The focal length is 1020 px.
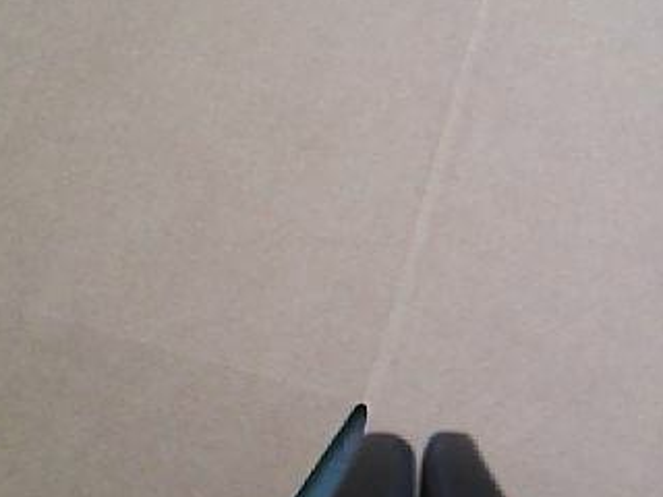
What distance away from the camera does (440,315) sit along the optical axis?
0.271 meters

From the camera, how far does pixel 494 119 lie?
28.7cm

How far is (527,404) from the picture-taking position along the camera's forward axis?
264 mm

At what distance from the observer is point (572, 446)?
260 mm

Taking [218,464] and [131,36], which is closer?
[218,464]

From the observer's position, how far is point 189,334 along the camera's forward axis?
272 mm

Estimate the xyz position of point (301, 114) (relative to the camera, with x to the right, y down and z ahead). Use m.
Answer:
(-0.008, -0.038, 0.290)

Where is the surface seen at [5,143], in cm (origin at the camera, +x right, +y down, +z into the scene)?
(-9.0, -2.9, 29.0)

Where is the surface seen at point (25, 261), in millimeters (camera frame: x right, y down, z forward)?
(-81, 4, 280)

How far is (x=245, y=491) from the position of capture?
26.0cm

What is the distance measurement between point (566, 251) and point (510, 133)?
0.123 feet

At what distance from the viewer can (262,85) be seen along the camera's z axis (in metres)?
0.293

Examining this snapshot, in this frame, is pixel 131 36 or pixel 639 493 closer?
pixel 639 493

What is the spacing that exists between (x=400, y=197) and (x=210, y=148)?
5.5 cm

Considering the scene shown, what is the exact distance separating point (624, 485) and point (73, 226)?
6.31 inches

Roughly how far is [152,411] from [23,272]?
0.170 ft

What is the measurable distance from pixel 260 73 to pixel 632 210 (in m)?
0.112

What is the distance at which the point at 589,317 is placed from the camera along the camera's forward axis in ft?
0.884

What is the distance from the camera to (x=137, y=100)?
0.960ft

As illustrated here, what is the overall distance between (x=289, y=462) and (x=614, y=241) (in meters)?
0.105
